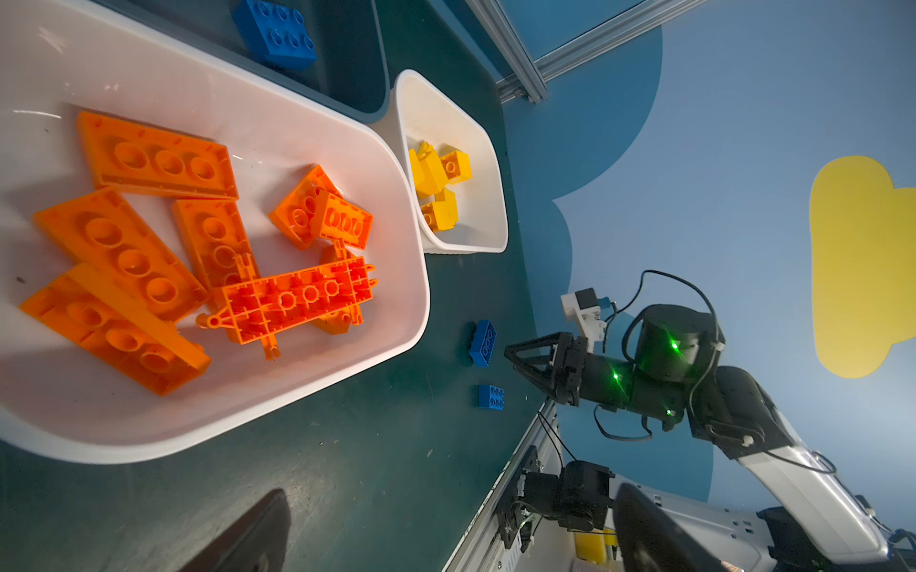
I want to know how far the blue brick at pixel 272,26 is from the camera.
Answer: roughly 22.8 cm
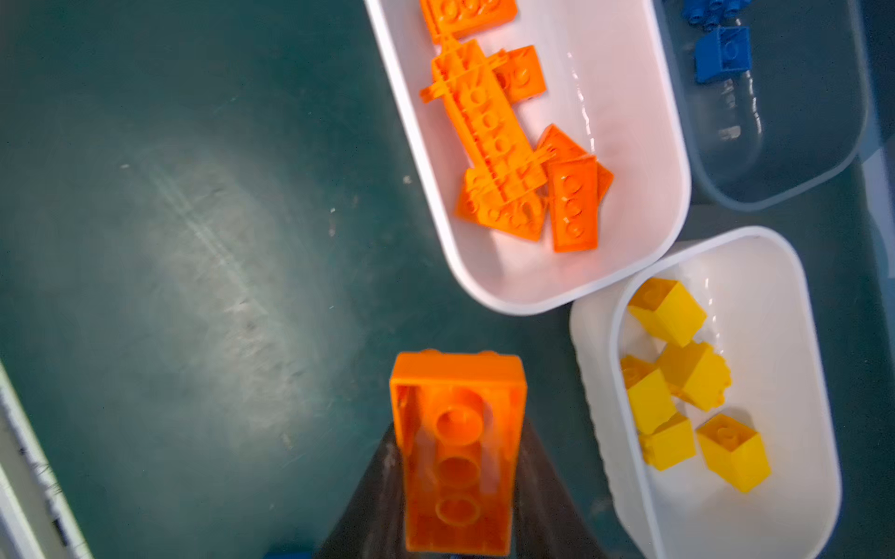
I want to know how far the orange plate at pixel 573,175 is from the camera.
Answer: roughly 22.7 cm
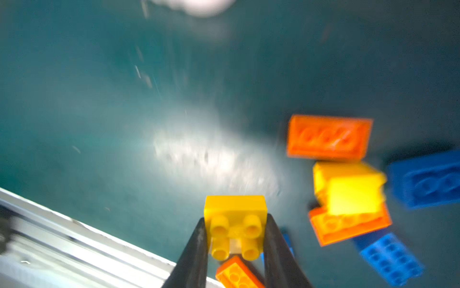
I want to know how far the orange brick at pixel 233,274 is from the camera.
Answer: roughly 18.2 cm
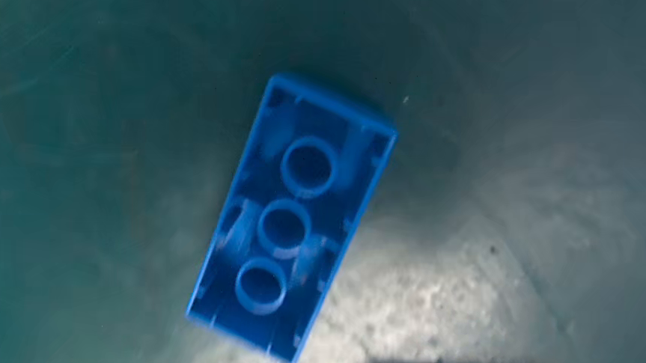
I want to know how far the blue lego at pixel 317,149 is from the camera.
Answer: roughly 12.0 cm
